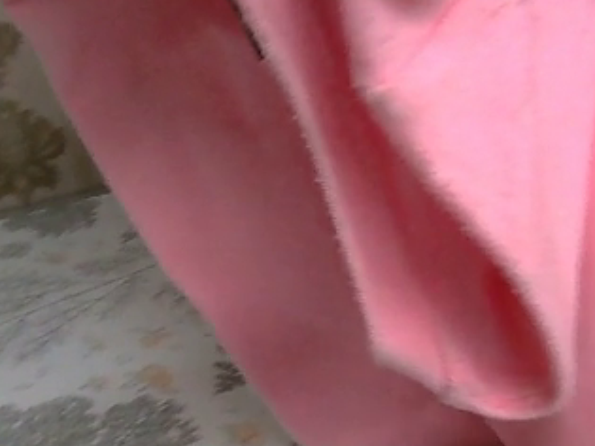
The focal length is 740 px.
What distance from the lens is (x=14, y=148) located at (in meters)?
0.50

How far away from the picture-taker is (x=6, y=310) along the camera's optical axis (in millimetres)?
397

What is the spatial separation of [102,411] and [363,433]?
122mm

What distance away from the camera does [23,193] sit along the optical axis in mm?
513

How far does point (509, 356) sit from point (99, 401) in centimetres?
23.4

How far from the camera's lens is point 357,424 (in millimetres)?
304

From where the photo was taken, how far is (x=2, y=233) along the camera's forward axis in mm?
457

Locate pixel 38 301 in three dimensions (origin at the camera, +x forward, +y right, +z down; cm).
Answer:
(40.4, -13.9, 4.3)

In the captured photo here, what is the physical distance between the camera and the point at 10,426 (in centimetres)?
32.9

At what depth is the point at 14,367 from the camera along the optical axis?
14.20 inches

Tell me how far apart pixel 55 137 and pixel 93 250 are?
104 mm

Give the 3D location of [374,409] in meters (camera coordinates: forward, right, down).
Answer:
(0.301, 0.032, 0.078)

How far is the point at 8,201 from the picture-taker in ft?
1.67

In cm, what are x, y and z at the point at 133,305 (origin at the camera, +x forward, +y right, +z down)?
(40.1, -8.8, 4.5)

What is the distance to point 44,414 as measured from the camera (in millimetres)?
334
